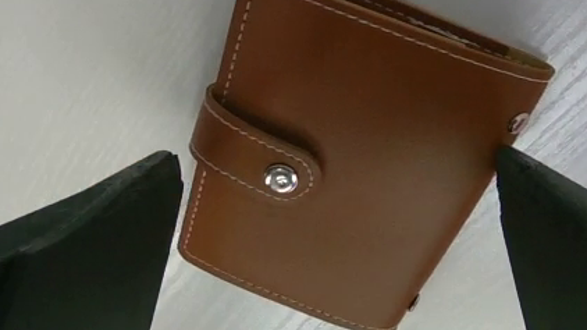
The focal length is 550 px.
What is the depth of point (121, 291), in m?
0.109
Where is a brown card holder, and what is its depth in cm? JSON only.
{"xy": [358, 114], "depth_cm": 14.2}
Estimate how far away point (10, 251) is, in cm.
7.9
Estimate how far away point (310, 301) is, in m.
0.176
